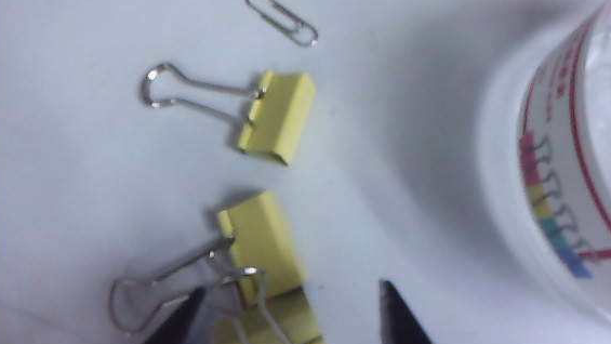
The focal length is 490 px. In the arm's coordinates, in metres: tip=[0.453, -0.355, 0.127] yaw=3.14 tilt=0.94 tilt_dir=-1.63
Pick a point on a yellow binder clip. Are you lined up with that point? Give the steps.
Yellow binder clip: pixel (283, 95)
Spot straight below the gripper: (297, 305)
Gap right in the picture ≈ -0.008 m
Gap up in the picture ≈ 0.055 m
Picture right, in the arm's axes = (cos(yaw), sin(yaw)) = (cos(3.14), sin(3.14)) = (-1.000, 0.002)
Picture up, in the arm's axes = (-sin(yaw), cos(yaw)) = (-0.002, -1.000)
Move = gap right × picture right + gap up × picture up = -0.008 × (-1.000, 0.002) + 0.055 × (-0.002, -1.000) = (0.008, -0.055) m
New position = tip + move = (0.453, -0.355) + (0.008, -0.055) = (0.461, -0.410) m
Distance to move = √(0.008² + (-0.055)²) = 0.056 m
Lined up (within 0.02 m)? 0.056 ≥ 0.02, so no
